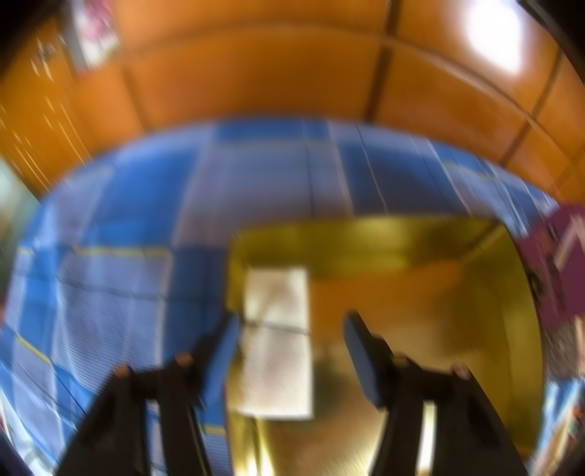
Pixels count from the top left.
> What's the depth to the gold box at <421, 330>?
Depth: 6.5 inches.
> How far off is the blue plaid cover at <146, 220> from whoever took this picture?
8.5 inches from the camera.
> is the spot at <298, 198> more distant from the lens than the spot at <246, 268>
Yes
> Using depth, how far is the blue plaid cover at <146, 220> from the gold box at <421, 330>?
11.9 inches
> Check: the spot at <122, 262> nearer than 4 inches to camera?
No
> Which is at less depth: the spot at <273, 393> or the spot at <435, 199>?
The spot at <273, 393> is in front.
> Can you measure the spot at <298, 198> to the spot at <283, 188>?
Roughly 0.8 inches.
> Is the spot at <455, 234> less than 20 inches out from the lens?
Yes
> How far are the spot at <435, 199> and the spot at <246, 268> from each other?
It comes to 9.4 inches.
